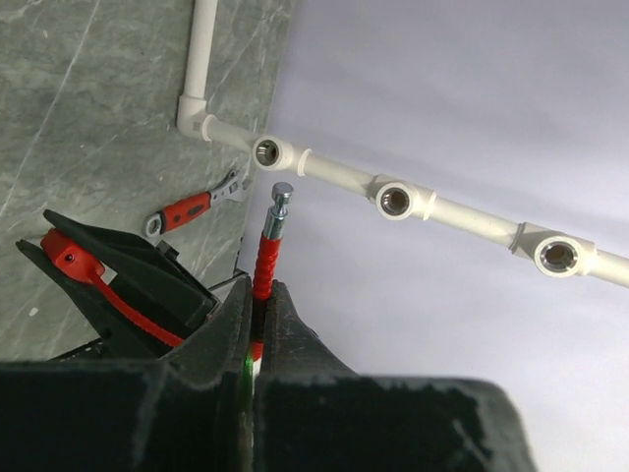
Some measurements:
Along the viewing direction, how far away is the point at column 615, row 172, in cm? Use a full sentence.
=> From the viewpoint of this photo, the point at column 615, row 172 is 63.7 cm away.
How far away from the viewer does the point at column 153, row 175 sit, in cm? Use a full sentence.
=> The point at column 153, row 175 lies at roughly 53.1 cm from the camera.
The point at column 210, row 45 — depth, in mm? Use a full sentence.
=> Along the camera's viewing axis, the point at column 210, row 45 is 511 mm out.
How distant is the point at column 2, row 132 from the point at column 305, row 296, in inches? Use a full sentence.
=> The distance separating the point at column 305, row 296 and the point at column 2, row 132 is roughly 23.8 in.
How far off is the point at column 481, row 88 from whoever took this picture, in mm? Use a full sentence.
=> The distance from the camera to the point at column 481, row 88 is 679 mm.
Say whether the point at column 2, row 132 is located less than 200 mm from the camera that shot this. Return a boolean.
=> False
